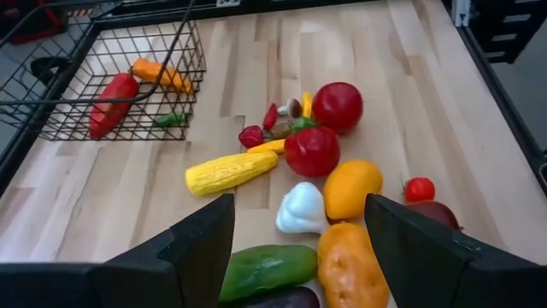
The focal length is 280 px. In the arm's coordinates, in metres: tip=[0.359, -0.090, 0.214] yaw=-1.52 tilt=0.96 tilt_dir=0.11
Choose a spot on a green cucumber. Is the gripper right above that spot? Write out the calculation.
Green cucumber: pixel (268, 266)
Where the gripper would land: (306, 288)
Error right in the picture ≈ -0.036 m
Error up in the picture ≈ 0.021 m
Picture right, in the arm's axes = (cos(yaw), sin(yaw)) = (cos(-1.52), sin(-1.52)) = (0.051, -0.999)
Picture up, in the arm's axes = (-sin(yaw), cos(yaw)) = (0.999, 0.051)
Move = error right × picture right + error up × picture up = -0.036 × (0.051, -0.999) + 0.021 × (0.999, 0.051) = (0.019, 0.037) m
New position = tip + move = (0.359, -0.090) + (0.019, 0.037) = (0.378, -0.053) m
Length of the move = √(0.019² + 0.037²) = 0.042 m
Lined up (within 0.02 m)? 0.042 ≥ 0.02, so no
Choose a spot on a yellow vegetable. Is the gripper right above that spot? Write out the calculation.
Yellow vegetable: pixel (354, 180)
Where the gripper would land: (306, 288)
Error right in the picture ≈ 0.057 m
Error up in the picture ≈ 0.100 m
Picture right, in the arm's axes = (cos(yaw), sin(yaw)) = (cos(-1.52), sin(-1.52)) = (0.051, -0.999)
Picture up, in the arm's axes = (-sin(yaw), cos(yaw)) = (0.999, 0.051)
Move = error right × picture right + error up × picture up = 0.057 × (0.051, -0.999) + 0.100 × (0.999, 0.051) = (0.103, -0.052) m
New position = tip + move = (0.359, -0.090) + (0.103, -0.052) = (0.462, -0.142) m
Length of the move = √(0.103² + (-0.052)²) = 0.115 m
Lined up (within 0.02 m)? 0.115 ≥ 0.02, so no
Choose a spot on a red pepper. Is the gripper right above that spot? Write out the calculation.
Red pepper: pixel (251, 135)
Where the gripper would land: (306, 288)
Error right in the picture ≈ -0.063 m
Error up in the picture ≈ 0.196 m
Picture right, in the arm's axes = (cos(yaw), sin(yaw)) = (cos(-1.52), sin(-1.52)) = (0.051, -0.999)
Picture up, in the arm's axes = (-sin(yaw), cos(yaw)) = (0.999, 0.051)
Move = error right × picture right + error up × picture up = -0.063 × (0.051, -0.999) + 0.196 × (0.999, 0.051) = (0.193, 0.073) m
New position = tip + move = (0.359, -0.090) + (0.193, 0.073) = (0.552, -0.017) m
Length of the move = √(0.193² + 0.073²) = 0.206 m
Lined up (within 0.02 m)? 0.206 ≥ 0.02, so no
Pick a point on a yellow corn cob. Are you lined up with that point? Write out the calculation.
Yellow corn cob: pixel (215, 175)
Where the gripper would land: (306, 288)
Error right in the picture ≈ -0.103 m
Error up in the picture ≈ 0.128 m
Picture right, in the arm's axes = (cos(yaw), sin(yaw)) = (cos(-1.52), sin(-1.52)) = (0.051, -0.999)
Picture up, in the arm's axes = (-sin(yaw), cos(yaw)) = (0.999, 0.051)
Move = error right × picture right + error up × picture up = -0.103 × (0.051, -0.999) + 0.128 × (0.999, 0.051) = (0.123, 0.109) m
New position = tip + move = (0.359, -0.090) + (0.123, 0.109) = (0.482, 0.019) m
Length of the move = √(0.123² + 0.109²) = 0.164 m
Lined up (within 0.02 m)? 0.164 ≥ 0.02, so no
